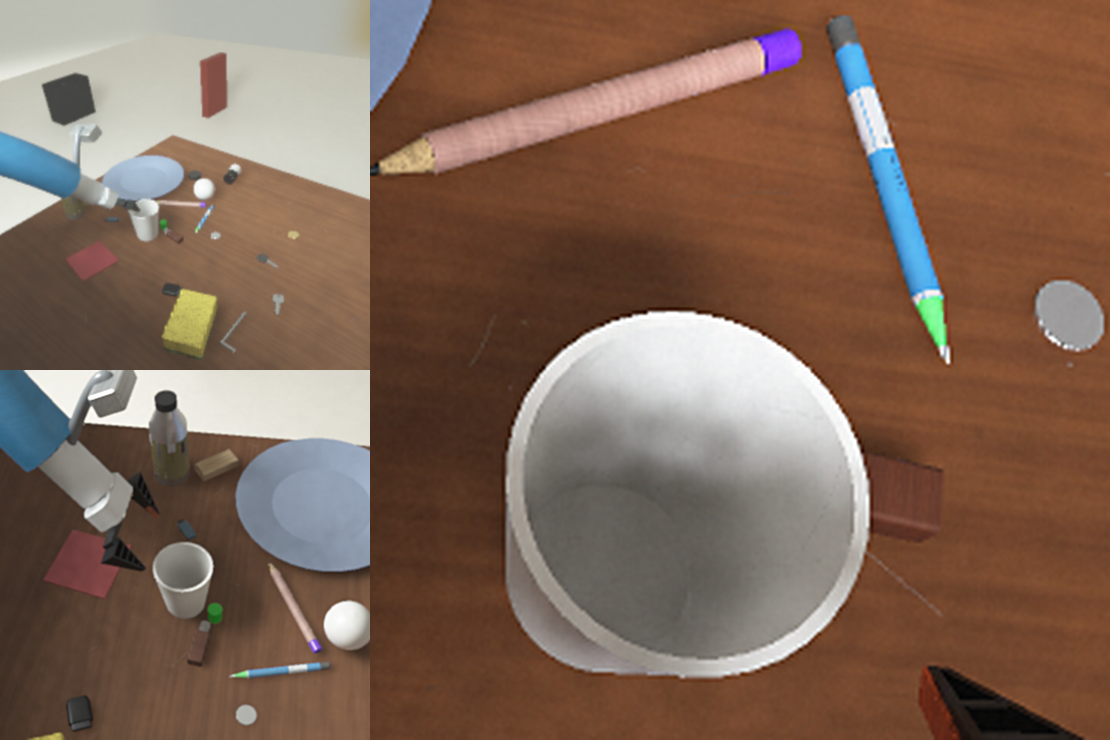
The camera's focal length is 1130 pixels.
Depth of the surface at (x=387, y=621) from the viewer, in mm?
~259 millimeters

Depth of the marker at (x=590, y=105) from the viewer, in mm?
~318 millimeters

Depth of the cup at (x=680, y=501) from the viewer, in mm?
~280 millimeters

